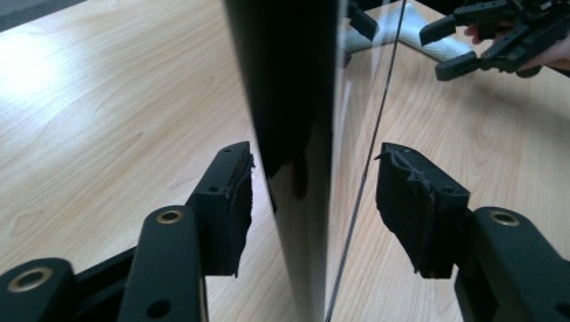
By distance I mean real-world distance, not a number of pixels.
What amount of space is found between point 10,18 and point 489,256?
171.1 cm

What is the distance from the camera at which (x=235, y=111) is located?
0.969 feet

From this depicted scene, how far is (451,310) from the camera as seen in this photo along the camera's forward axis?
228mm

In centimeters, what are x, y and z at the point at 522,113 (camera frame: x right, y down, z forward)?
(31.6, -6.4, 39.3)

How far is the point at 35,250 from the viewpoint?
0.195 m

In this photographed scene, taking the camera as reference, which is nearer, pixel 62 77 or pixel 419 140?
pixel 62 77

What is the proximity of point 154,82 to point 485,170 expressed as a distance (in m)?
0.359

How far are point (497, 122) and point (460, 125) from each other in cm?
5.9

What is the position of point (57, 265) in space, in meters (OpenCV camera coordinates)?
(-0.045, 0.021, 0.059)

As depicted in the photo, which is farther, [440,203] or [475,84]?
[475,84]

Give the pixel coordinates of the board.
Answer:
[297, 100]

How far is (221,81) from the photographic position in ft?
1.032

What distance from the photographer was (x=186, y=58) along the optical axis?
0.323 m

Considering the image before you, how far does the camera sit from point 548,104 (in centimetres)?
41.6

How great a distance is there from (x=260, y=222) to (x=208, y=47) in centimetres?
21.8

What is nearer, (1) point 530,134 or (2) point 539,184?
(2) point 539,184

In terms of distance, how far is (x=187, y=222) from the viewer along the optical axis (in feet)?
0.229

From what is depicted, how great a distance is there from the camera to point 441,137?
0.336m
